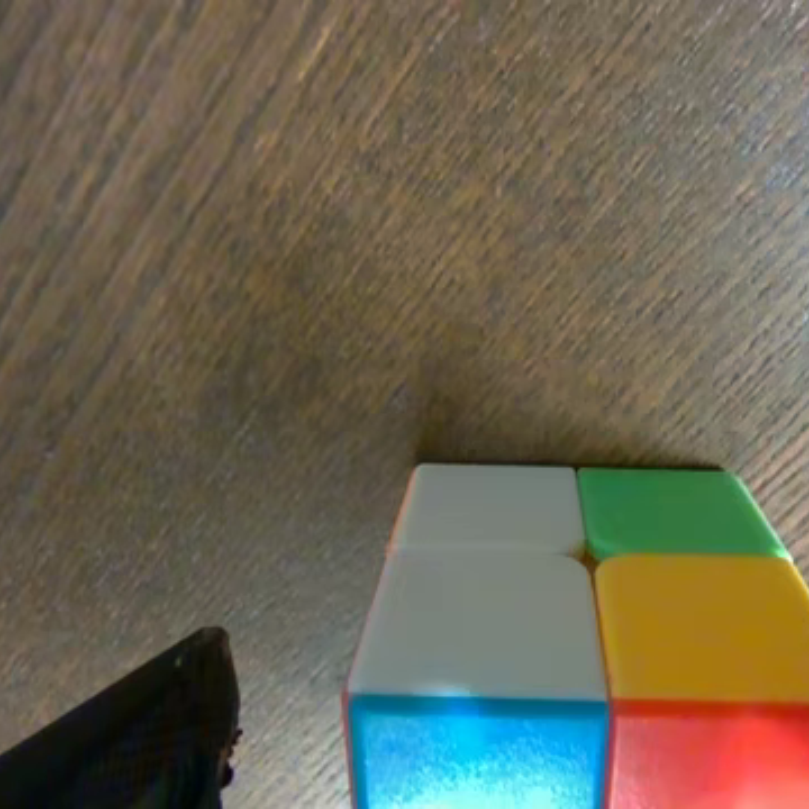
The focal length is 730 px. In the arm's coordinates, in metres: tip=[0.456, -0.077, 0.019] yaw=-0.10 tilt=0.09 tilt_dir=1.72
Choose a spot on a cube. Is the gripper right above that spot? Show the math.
Cube: at (657, 508)
Where the gripper would land: (511, 563)
Offset right in the picture ~ 0.019 m
Offset up in the picture ~ 0.018 m
Picture right, in the arm's axes = (cos(yaw), sin(yaw)) = (cos(-0.10), sin(-0.10)) = (0.995, -0.100)
Picture up, in the arm's axes = (-sin(yaw), cos(yaw)) = (0.100, 0.995)
Move = offset right * picture right + offset up * picture up = 0.019 * (0.995, -0.100) + 0.018 * (0.100, 0.995) = (0.021, 0.016) m
Goal = tip + move = (0.456, -0.077) + (0.021, 0.016) = (0.477, -0.061) m
Distance to move = sqrt(0.021**2 + 0.016**2) = 0.026 m
Lined up (within 0.02 m)? 0.026 >= 0.02, so no
